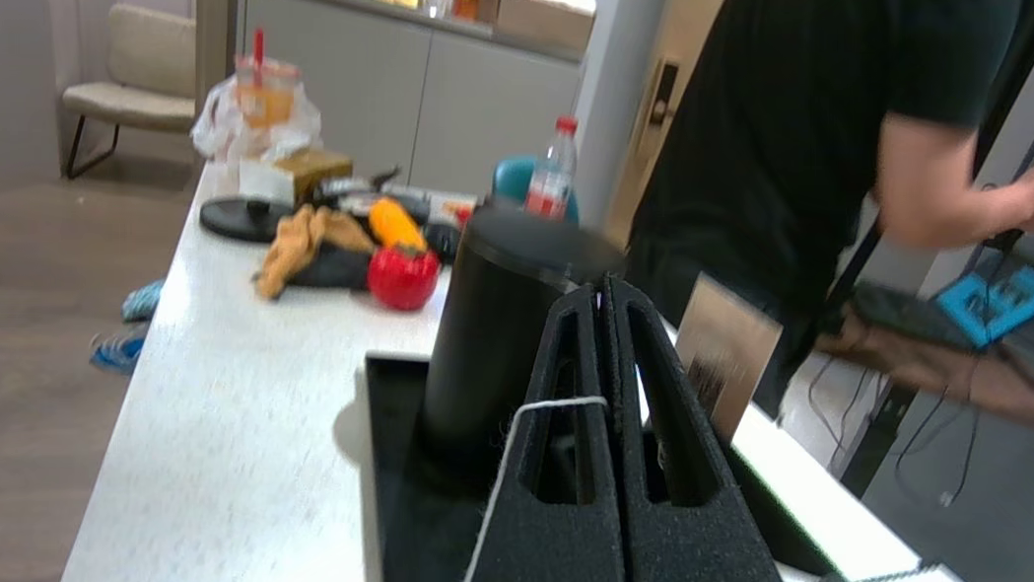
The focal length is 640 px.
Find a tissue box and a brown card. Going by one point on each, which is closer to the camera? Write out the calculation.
Tissue box: at (281, 181), depth ≈ 86.3 cm
Brown card: at (727, 333), depth ≈ 49.5 cm
Comparison: 49.5 < 86.3
Closer: brown card
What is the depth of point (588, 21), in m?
2.018
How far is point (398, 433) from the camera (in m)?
0.490
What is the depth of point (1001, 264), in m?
1.265
